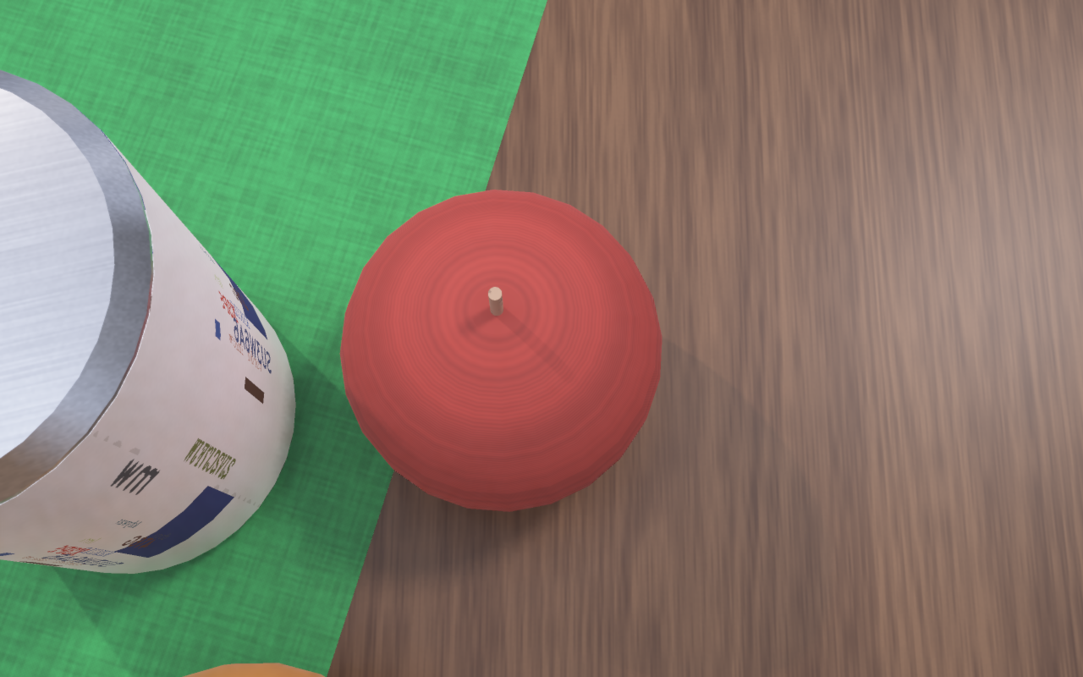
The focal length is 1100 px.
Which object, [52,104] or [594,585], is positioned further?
[594,585]

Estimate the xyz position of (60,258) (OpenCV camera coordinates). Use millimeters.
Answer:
(-70, -12, 160)

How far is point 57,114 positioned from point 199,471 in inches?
2.83

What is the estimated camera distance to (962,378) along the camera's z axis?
26.9 centimetres

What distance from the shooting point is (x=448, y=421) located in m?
0.21

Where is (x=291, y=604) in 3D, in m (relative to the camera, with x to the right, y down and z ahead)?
(-0.058, 0.062, 0.255)

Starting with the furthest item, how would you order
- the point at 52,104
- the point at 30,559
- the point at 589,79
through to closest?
1. the point at 589,79
2. the point at 30,559
3. the point at 52,104

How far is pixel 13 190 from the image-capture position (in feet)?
0.53

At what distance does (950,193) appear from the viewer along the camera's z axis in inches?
11.09

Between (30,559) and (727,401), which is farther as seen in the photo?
(727,401)

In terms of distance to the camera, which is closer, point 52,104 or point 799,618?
point 52,104

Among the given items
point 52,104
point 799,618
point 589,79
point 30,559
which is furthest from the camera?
point 589,79

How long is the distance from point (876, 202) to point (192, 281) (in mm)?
175

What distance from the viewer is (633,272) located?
0.740ft

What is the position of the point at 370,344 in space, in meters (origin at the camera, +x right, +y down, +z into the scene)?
(-0.034, 0.001, 0.215)

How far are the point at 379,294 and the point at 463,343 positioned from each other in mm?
22

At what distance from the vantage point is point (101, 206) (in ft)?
0.53

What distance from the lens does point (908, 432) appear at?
26.6cm

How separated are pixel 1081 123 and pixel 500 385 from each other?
18.2 cm

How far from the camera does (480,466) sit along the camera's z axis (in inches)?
8.35

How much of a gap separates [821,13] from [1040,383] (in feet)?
0.37

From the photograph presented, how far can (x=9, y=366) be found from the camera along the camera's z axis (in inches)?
6.14

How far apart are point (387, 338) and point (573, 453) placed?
42 millimetres
